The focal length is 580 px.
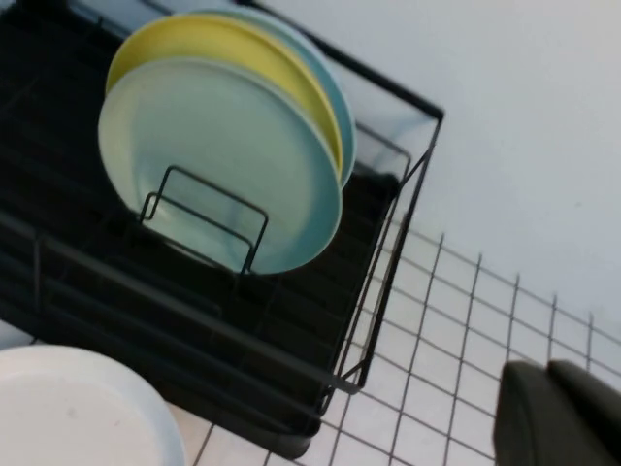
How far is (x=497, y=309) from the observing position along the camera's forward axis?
649 millimetres

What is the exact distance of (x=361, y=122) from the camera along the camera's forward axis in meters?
0.605

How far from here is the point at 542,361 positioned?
0.635m

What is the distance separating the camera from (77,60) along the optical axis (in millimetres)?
594

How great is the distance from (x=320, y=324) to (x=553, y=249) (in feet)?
0.940

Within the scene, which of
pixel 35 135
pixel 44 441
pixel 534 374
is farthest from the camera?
pixel 35 135

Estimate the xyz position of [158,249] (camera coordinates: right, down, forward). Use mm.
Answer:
(-126, 9, 514)

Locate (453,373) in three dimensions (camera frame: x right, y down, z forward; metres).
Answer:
(0.149, 0.133, 0.583)

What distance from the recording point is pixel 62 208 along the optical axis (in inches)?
19.93

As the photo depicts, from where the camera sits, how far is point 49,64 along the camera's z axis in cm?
57.9

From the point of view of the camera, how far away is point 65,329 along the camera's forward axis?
0.452m

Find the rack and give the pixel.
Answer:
(244, 331)

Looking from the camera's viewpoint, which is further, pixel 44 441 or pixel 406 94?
pixel 406 94

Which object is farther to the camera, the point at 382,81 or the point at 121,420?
the point at 382,81

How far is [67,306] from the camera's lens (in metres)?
0.457

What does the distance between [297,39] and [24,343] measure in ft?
0.997

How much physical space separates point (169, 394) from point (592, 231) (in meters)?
0.450

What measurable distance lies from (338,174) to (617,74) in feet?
0.833
